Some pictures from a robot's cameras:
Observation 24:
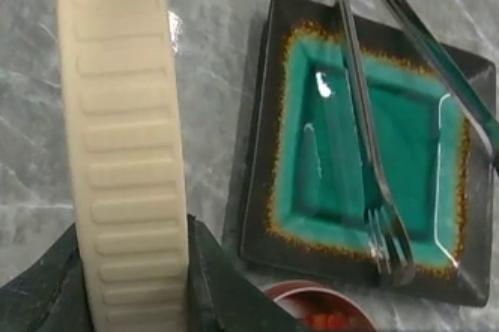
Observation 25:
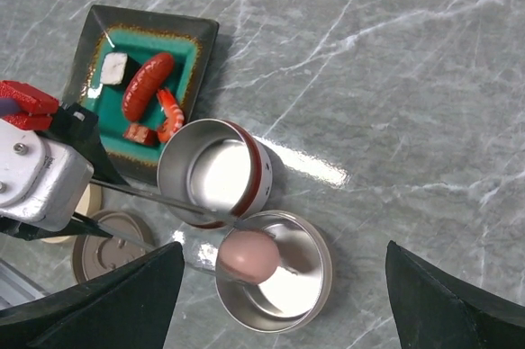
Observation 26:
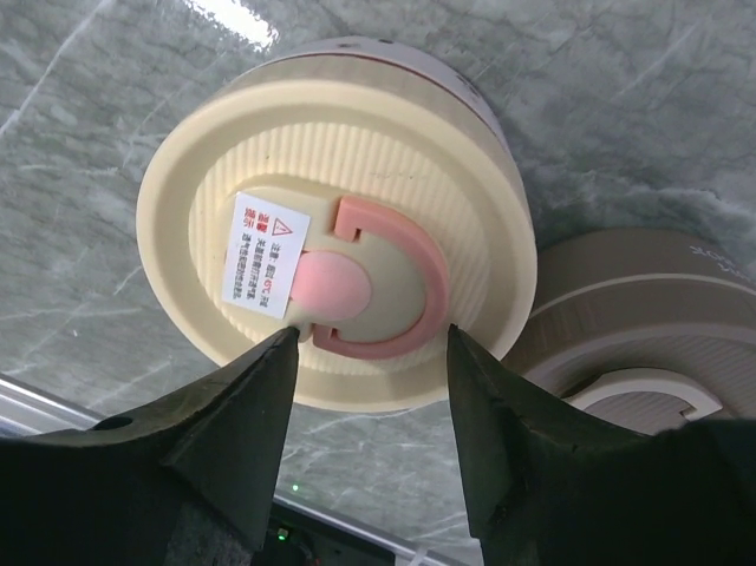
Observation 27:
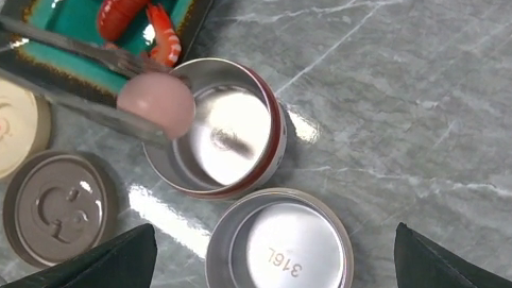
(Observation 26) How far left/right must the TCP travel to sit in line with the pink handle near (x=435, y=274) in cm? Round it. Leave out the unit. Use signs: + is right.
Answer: +2
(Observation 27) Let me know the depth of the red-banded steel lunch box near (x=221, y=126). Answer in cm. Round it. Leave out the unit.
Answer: 38
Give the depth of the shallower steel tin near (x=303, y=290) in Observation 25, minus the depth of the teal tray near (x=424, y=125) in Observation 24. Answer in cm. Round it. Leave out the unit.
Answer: -12
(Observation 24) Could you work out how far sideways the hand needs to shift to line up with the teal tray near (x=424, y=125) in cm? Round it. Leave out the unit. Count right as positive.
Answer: +22
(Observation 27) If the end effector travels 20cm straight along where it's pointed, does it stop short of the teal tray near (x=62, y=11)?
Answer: yes
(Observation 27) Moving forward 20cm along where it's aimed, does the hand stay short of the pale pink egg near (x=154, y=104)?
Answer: no
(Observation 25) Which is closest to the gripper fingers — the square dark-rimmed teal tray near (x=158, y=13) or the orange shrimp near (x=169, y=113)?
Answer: orange shrimp
